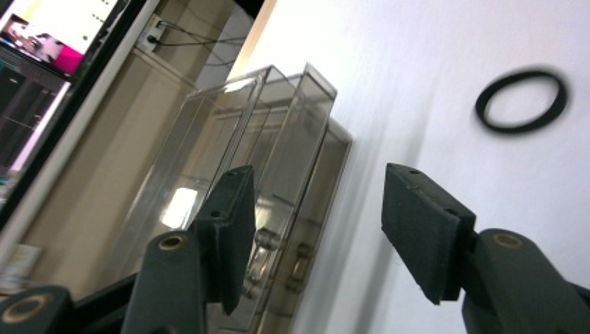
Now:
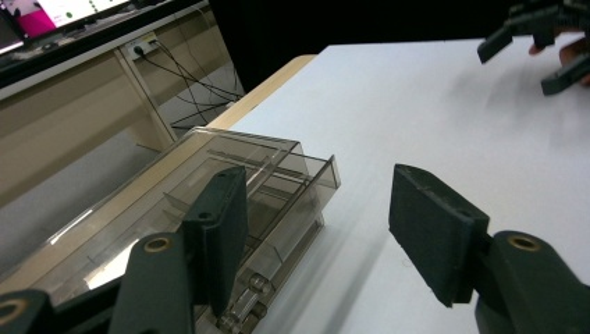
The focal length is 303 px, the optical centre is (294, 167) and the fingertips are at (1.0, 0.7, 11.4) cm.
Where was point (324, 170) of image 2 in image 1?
[302, 86]
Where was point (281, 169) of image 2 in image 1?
[271, 102]
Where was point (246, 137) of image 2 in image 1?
[228, 85]
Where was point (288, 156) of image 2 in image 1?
[265, 87]
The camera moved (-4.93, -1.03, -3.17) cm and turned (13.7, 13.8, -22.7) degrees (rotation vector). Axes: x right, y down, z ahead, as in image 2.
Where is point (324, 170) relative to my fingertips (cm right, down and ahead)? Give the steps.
In image 1: (302, 86)
Lens distortion: small
Without the rotation = (302, 86) rotated by (-13.7, -13.8, 22.7) degrees = (247, 153)
Shift in x = 247 − 324 = -77 px
Pixels from centre = 247 − 294 = -47 px
Depth = (focal length × move right − pixels from centre × move ahead) / shift = (303 × (-4.93) − (-47) × (-3.17)) / (-77) = (-1493.79 − 148.99) / (-77) = -1642.78 / (-77) = 21.3 cm
Right of the camera = (x − centre x) × depth / focal length = (324 − 294) × 21.3 / 303 = 2.1 cm
Down from the camera = (y − centre y) × depth / focal length = (170 − 167) × 21.3 / 303 = 0.2 cm
From the fingertips = (right, down, depth) − fingertips = (2.1, 0.2, 21.3) − (1.0, 0.7, 11.4) = (1.1, -0.5, 9.9) cm
Between the fingers? no
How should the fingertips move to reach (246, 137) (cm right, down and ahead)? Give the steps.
In image 1: (228, 85)
Lens distortion: small
Without the rotation = (228, 85) rotated by (-13.7, -13.8, 22.7) degrees = (177, 121)
Shift in x = 177 − 246 = -69 px
Pixels from centre = 177 − 294 = -117 px
Depth = (focal length × move right − pixels from centre × move ahead) / shift = (303 × (-4.93) − (-117) × (-3.17)) / (-69) = (-1493.79 − 370.89) / (-69) = -1864.68 / (-69) = 27.0 cm
Right of the camera = (x − centre x) × depth / focal length = (246 − 294) × 27.0 / 303 = -4.3 cm
Down from the camera = (y − centre y) × depth / focal length = (137 − 167) × 27.0 / 303 = -2.7 cm
From the fingertips = (right, down, depth) − fingertips = (-4.3, -2.7, 27.0) − (1.0, 0.7, 11.4) = (-5.3, -3.4, 15.6) cm
Between the fingers? no
